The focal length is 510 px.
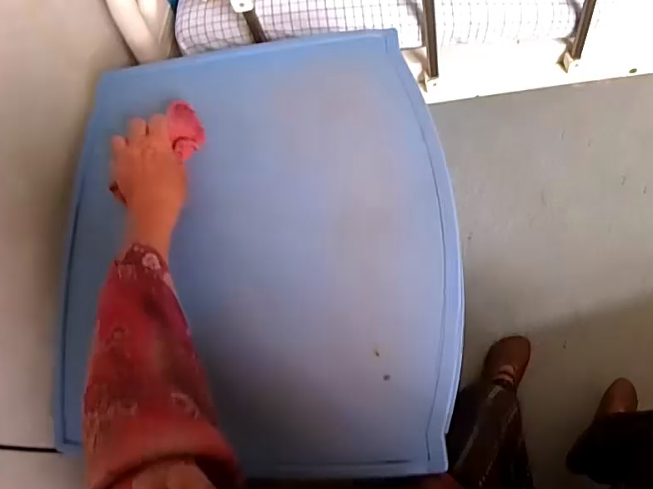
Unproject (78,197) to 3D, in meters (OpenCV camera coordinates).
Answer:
(-0.297, -0.040, 0.560)

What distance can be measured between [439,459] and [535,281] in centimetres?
79.0

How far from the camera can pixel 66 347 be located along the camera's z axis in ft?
1.649

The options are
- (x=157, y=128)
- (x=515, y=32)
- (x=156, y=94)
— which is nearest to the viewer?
(x=157, y=128)

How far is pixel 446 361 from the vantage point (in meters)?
0.435

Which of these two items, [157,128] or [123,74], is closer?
[157,128]

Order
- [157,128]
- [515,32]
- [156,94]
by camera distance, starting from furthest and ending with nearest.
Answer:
[515,32], [156,94], [157,128]

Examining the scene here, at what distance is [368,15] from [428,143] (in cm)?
32.7

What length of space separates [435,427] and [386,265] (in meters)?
0.152

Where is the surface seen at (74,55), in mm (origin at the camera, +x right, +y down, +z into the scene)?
(-385, -249, 656)

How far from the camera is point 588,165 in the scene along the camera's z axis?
112.8 centimetres

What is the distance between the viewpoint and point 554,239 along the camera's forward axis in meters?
1.101

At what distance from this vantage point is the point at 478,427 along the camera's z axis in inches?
23.61

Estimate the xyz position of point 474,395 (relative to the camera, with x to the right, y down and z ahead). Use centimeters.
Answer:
(18.6, 20.7, 64.6)

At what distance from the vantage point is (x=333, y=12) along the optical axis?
2.353 feet

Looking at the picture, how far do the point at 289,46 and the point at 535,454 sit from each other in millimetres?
858

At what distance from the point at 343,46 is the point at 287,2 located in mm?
232

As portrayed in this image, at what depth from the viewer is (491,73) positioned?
0.803 meters

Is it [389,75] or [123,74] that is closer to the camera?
[389,75]

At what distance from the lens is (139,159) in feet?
1.639

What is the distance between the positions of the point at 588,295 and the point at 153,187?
946 millimetres

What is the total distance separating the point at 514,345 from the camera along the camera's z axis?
1021 millimetres
